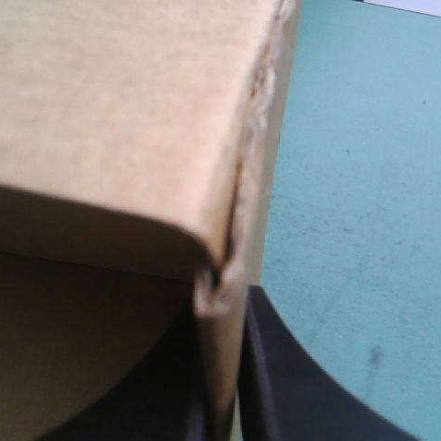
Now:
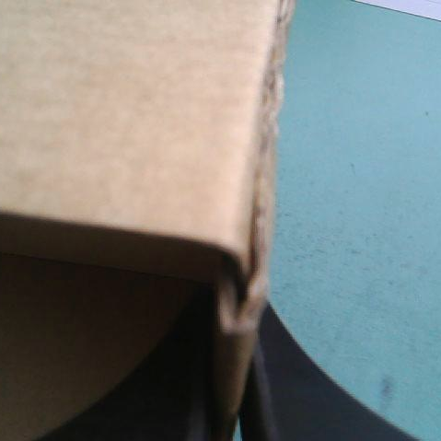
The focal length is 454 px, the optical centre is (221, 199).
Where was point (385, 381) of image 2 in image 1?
[374, 350]
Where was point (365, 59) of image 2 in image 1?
[363, 53]
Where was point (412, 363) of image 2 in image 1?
[402, 333]
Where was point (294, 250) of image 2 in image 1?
[287, 229]
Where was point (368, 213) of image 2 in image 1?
[362, 194]
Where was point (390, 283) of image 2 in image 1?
[382, 259]
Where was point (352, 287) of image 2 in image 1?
[343, 263]
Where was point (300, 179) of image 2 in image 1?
[295, 164]
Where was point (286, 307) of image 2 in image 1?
[277, 281]
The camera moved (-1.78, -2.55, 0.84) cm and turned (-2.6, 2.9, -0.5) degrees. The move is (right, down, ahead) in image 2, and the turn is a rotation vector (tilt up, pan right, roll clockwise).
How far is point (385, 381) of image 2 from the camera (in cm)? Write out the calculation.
Same point in image 1: (374, 350)
Lens distortion: small
With the camera's turn undone = (374, 350) rotated by (2.6, -2.9, 0.5) degrees = (346, 327)
Parallax in y = 327 − 381 = -54 px
Pixels from centre = 327 − 199 = 128 px
Depth = (focal length × move down − pixels from centre × move ahead) / parallax = (454 × (-2.55) − 128 × 0.84) / (-54) = (-1157.7 − 107.52) / (-54) = -1265.22 / (-54) = 23.4 cm
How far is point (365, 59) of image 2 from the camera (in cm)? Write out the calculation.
Same point in image 1: (363, 53)
Lens distortion: small
With the camera's turn undone = (363, 53) rotated by (2.6, -2.9, 0.5) degrees = (341, 33)
Parallax in y = 33 − 59 = -26 px
Pixels from centre = 33 − 199 = -166 px
Depth = (focal length × move down − pixels from centre × move ahead) / parallax = (454 × (-2.55) − (-166) × 0.84) / (-26) = (-1157.7 − (-139.44)) / (-26) = -1018.26 / (-26) = 39.2 cm
